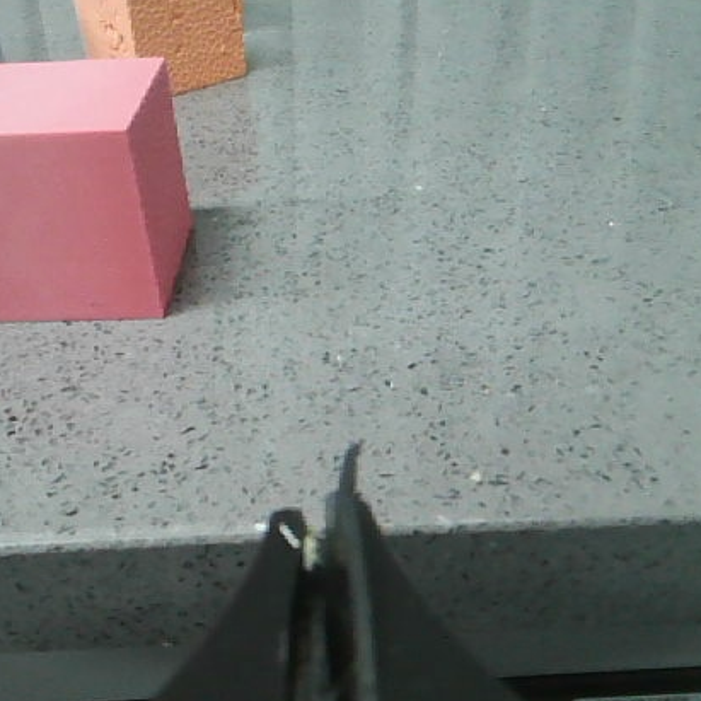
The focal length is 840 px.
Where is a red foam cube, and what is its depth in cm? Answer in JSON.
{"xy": [53, 185], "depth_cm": 23.0}
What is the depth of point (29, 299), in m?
0.252
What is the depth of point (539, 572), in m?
0.188
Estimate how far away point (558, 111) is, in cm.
36.8
